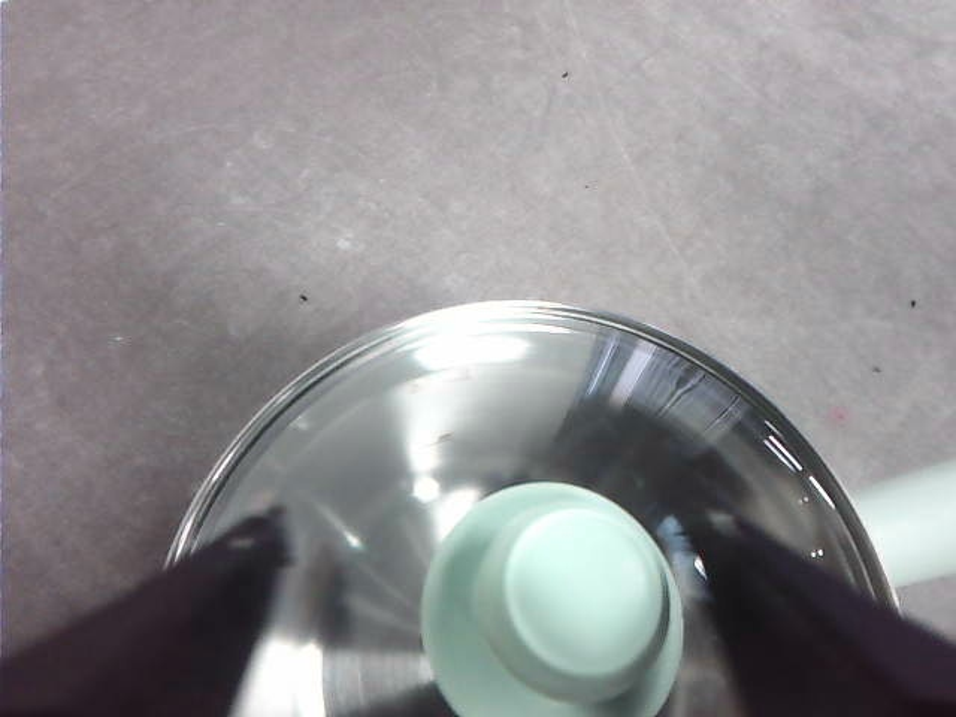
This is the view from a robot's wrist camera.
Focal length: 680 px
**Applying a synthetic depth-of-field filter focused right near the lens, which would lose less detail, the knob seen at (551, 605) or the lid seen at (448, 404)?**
the knob

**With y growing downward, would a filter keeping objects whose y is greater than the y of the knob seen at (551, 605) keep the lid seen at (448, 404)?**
no

